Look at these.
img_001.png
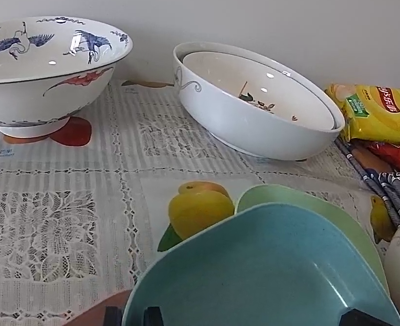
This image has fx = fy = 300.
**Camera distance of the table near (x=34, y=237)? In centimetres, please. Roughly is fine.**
About 16 centimeters.

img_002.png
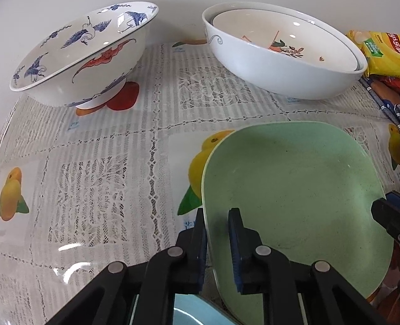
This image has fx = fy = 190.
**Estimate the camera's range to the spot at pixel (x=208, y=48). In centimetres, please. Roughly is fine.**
About 24 centimeters.

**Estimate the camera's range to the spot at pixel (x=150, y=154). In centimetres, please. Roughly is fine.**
About 16 centimeters.

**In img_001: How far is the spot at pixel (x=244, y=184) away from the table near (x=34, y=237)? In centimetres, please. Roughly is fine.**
About 18 centimeters.

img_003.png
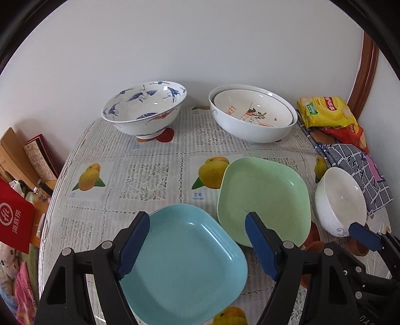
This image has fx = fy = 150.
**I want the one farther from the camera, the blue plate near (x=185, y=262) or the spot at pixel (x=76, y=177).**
The spot at pixel (x=76, y=177).

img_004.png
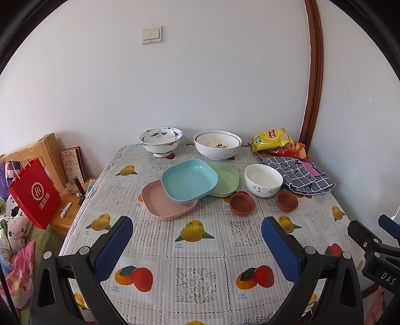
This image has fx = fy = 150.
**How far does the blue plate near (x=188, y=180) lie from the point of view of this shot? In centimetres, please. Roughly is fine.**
About 44 centimeters.

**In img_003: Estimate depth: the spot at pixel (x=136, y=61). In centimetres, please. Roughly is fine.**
About 28 centimeters.

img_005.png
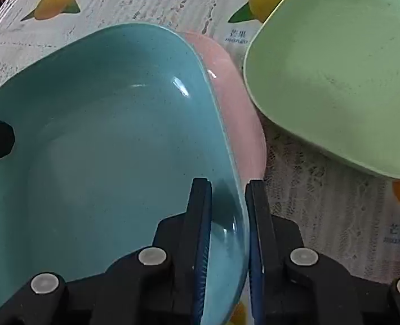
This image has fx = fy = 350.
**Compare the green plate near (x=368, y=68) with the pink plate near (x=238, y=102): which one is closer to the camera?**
The pink plate.

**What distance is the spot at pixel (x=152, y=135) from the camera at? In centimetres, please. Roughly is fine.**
About 16 centimeters.

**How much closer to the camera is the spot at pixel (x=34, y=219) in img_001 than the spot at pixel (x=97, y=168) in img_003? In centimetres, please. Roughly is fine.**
9 centimeters.

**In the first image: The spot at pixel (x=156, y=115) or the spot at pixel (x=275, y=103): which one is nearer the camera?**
The spot at pixel (x=156, y=115).

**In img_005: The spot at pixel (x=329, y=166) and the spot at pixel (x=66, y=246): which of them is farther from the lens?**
The spot at pixel (x=329, y=166).

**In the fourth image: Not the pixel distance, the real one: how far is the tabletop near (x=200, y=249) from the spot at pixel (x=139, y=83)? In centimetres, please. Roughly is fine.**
About 67 centimeters.

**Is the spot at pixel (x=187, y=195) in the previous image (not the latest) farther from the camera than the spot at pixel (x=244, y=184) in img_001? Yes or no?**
Yes.

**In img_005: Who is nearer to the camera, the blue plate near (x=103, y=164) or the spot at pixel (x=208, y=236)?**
The spot at pixel (x=208, y=236).

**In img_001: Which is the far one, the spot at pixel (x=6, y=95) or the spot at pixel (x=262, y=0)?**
The spot at pixel (x=262, y=0).

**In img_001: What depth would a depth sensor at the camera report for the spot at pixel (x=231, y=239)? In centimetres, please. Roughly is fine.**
About 14 centimeters.

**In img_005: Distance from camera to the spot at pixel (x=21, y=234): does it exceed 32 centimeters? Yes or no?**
No.

